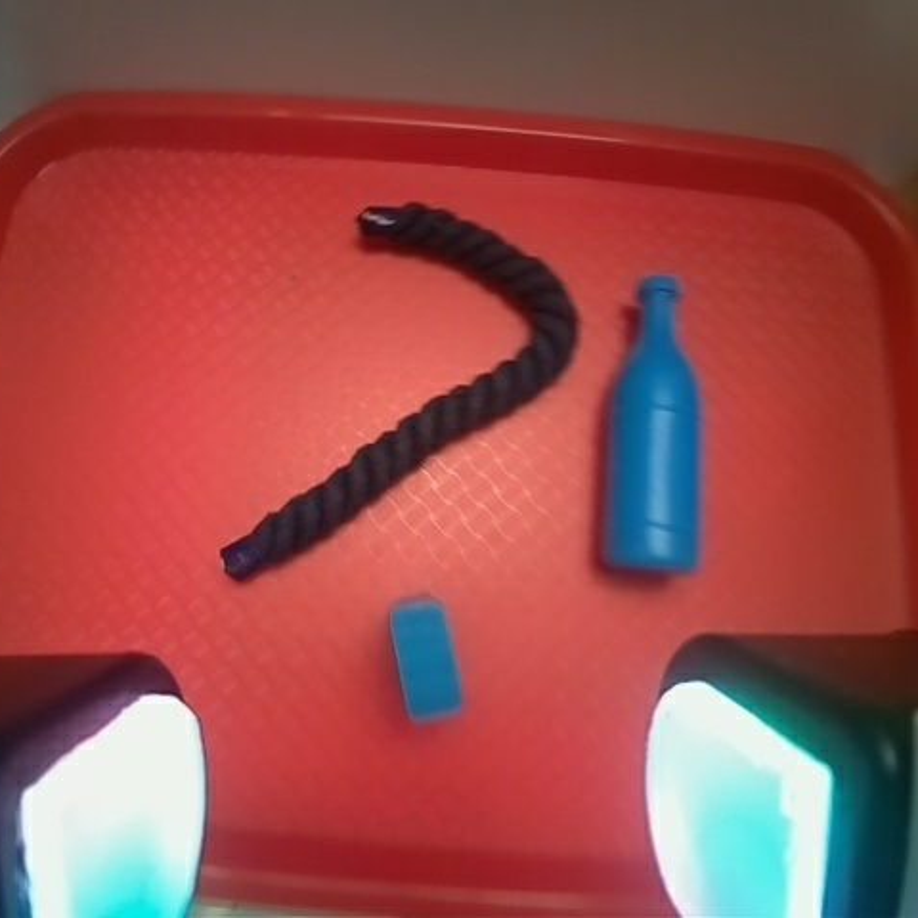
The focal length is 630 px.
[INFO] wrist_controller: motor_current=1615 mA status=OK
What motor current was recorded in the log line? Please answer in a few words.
1615 mA
Need depth of the blue block seen at column 429, row 660 from the camera. I need it in metres. Answer in a sentence.
From where the picture was taken, the blue block seen at column 429, row 660 is about 0.173 meters away.
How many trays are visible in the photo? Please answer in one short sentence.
There is one tray visible.
Looking at the picture, what's the actual width of the blue block seen at column 429, row 660 (metres)? Answer in a sentence.
The span of the blue block seen at column 429, row 660 from edge to edge is 0.016 meters.
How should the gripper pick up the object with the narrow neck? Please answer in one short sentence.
It should close gently around the middle of the wider body and lift slowly.
What does the blue block seen at column 429, row 660 measure lengthwise (metres)? Answer in a sentence.
Lengthwise, the blue block seen at column 429, row 660 comes in at around 0.032 meters.
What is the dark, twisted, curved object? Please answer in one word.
Rope
